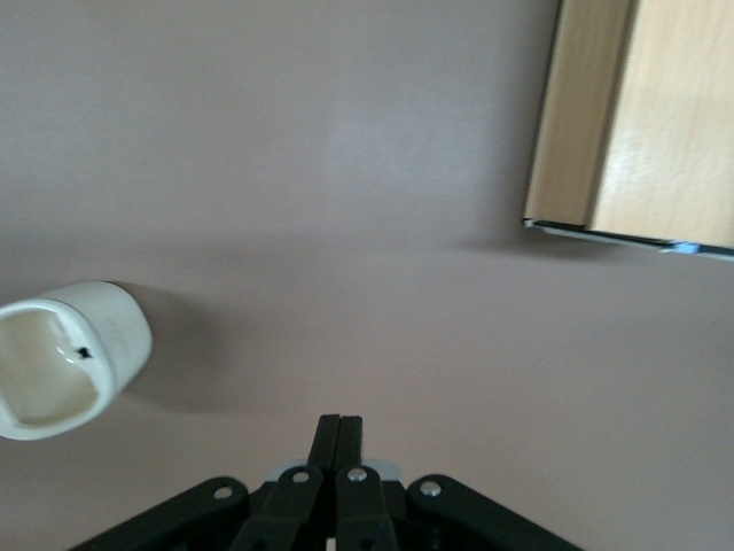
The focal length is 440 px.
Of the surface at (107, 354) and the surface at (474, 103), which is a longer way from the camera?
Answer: The surface at (474, 103).
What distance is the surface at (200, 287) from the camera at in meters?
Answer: Roughly 0.541 meters.
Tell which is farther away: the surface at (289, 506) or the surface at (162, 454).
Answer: The surface at (162, 454).
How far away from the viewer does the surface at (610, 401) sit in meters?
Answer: Roughly 0.626 meters.
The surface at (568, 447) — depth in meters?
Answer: Roughly 0.635 meters.
